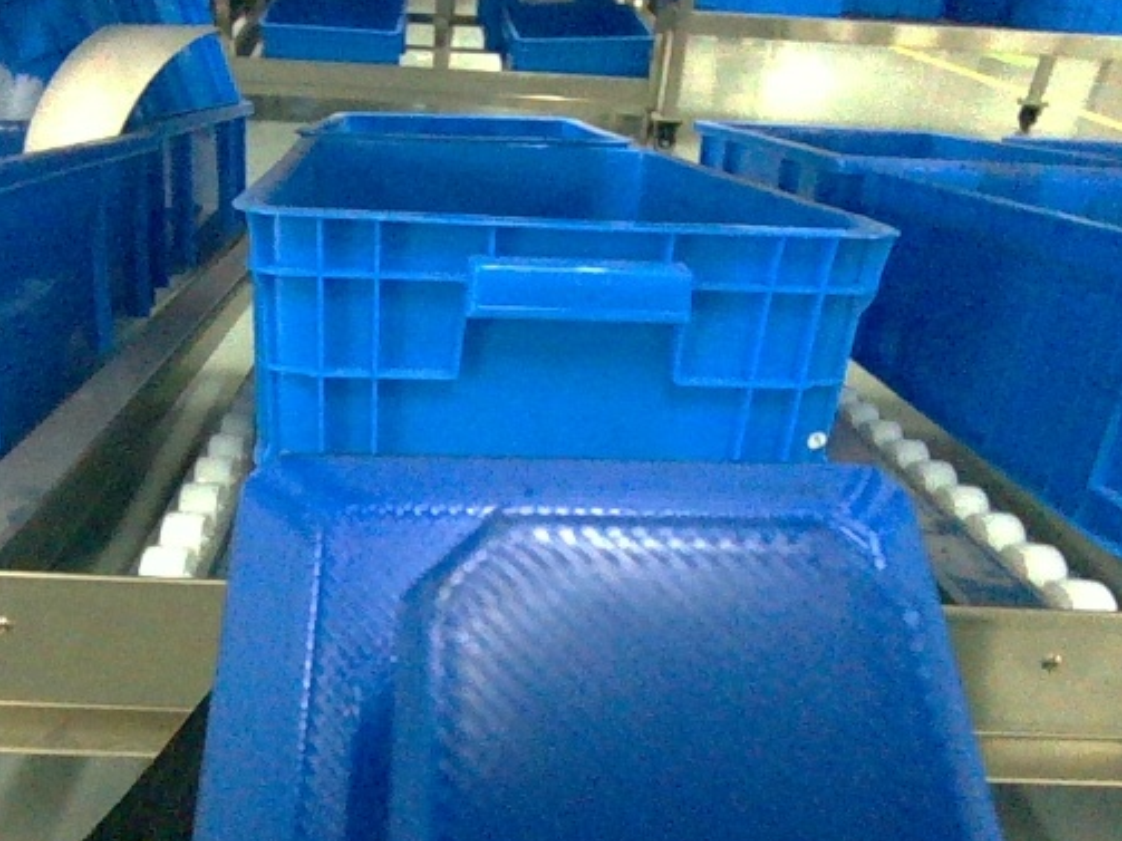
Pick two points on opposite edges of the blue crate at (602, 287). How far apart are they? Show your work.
Actual size ~ 29.5 cm
Edge pixels: (254, 284), (870, 291)
Apparent size = sqrt((870 - 254)**2 + (291 - 284)**2) = 616 px
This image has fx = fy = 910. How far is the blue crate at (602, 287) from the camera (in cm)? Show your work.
Distance from the camera = focal length * actual size / apparent size = 910 * 29.5 / 616 = 43.6 cm
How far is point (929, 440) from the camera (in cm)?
71.3
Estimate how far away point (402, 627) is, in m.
0.074
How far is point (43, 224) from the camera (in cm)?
56.4
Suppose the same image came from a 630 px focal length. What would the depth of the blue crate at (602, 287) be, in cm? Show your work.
Distance from the camera = focal length * actual size / apparent size = 630 * 29.5 / 616 = 30.2 cm
